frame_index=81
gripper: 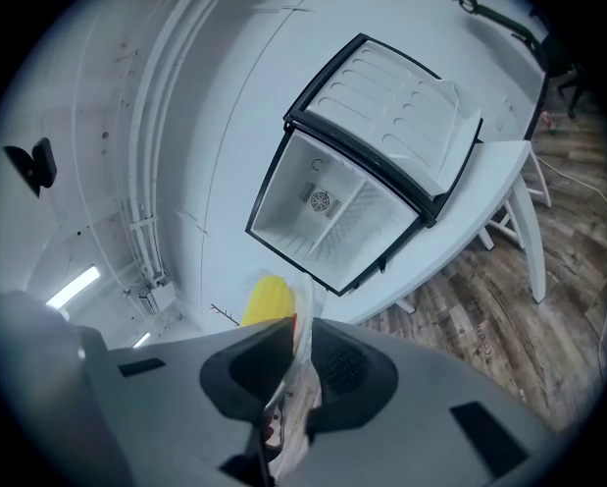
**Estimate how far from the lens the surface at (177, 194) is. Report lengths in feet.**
4.9ft

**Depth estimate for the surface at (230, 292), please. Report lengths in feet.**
6.4ft

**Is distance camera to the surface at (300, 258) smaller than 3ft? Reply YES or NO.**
YES

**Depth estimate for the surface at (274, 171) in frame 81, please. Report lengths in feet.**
1.4ft

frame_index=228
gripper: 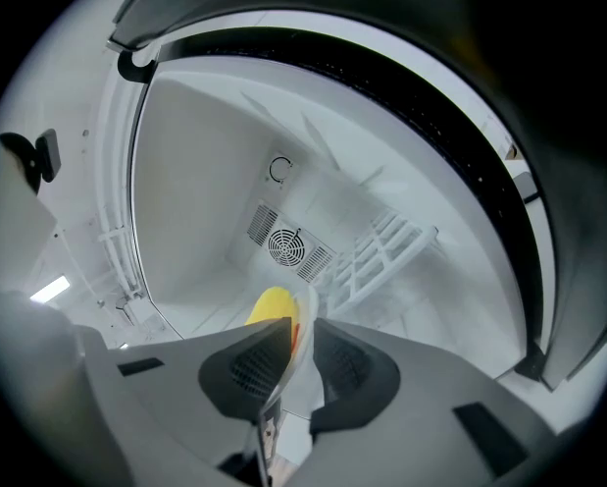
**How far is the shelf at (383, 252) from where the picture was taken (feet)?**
0.4ft

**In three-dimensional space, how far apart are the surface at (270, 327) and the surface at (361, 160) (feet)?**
0.4ft

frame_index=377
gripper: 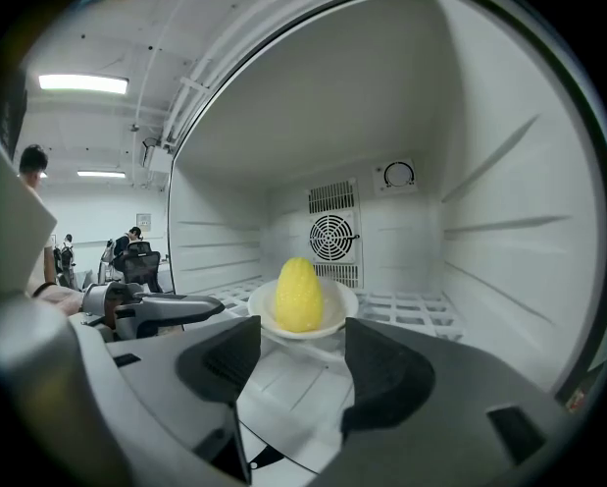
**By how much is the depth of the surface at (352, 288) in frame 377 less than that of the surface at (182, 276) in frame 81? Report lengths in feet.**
6.7ft

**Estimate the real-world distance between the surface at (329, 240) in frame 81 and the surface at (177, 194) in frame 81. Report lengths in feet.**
6.5ft

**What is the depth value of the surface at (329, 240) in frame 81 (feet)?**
2.3ft

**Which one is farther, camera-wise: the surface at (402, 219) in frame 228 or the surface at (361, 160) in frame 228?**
the surface at (402, 219) in frame 228

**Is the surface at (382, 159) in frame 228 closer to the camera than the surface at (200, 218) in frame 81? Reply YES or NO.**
YES

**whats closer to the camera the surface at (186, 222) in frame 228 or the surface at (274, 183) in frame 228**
the surface at (186, 222) in frame 228

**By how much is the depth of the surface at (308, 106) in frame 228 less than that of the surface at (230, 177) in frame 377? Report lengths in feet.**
0.7ft

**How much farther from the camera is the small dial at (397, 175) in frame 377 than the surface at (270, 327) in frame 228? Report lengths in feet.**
0.4ft

